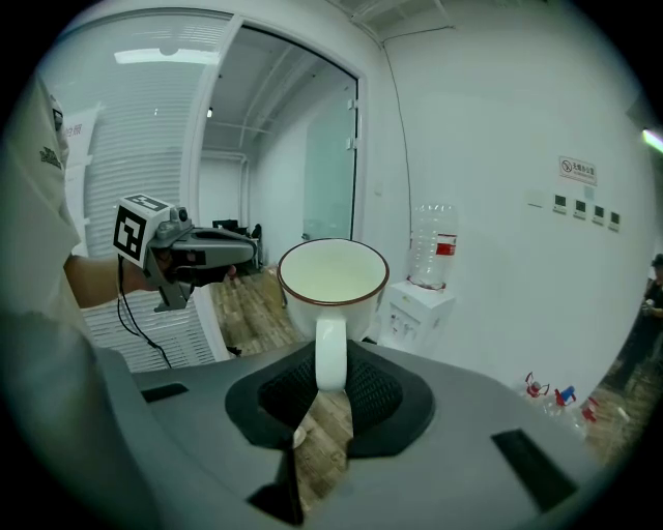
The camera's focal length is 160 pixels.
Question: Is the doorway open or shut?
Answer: open

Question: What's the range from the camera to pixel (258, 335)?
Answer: 151.6 cm

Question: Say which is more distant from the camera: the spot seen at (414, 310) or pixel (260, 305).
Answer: pixel (260, 305)

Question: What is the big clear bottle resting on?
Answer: a white box-shaped stand

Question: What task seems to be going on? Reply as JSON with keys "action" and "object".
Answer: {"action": "holding with a gripper", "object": "white mug"}

